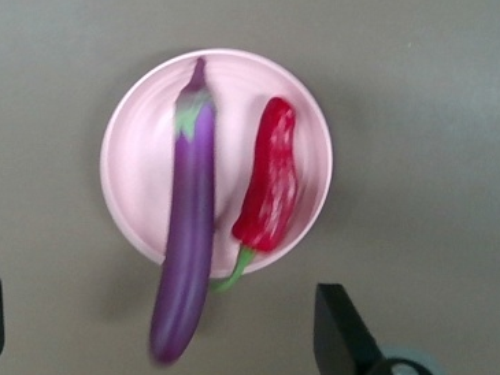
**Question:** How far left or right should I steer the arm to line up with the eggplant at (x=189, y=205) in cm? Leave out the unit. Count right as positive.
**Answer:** 0.7

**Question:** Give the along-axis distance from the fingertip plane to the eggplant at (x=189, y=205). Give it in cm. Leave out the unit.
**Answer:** 27.4

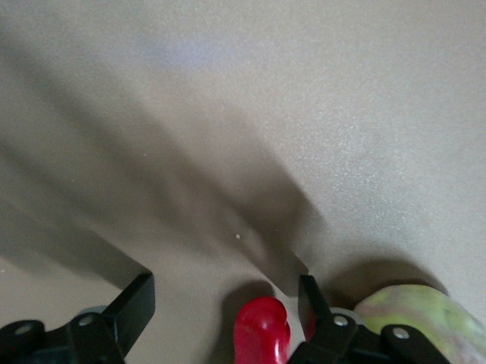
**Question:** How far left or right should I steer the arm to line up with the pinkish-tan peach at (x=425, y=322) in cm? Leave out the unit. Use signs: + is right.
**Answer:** 8.7

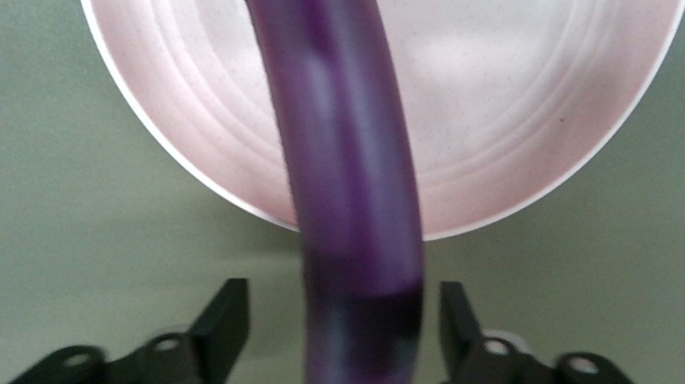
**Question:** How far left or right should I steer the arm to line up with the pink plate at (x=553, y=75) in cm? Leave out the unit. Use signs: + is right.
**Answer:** 8.2

